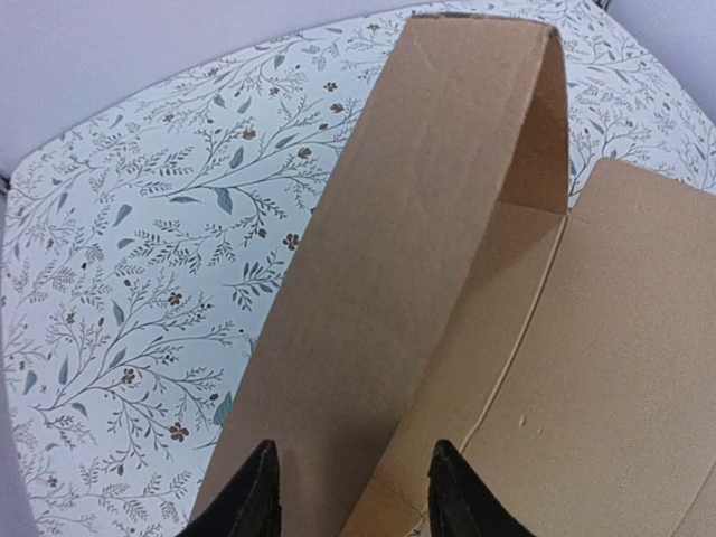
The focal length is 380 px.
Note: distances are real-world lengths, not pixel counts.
Point (46,323) and point (178,236) are 7.8 inches apart.
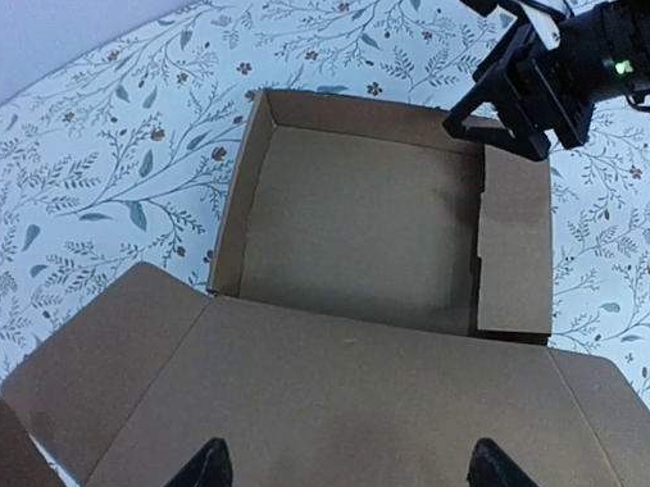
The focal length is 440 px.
Point (389,336) and point (391,442) are 4.3 inches apart.
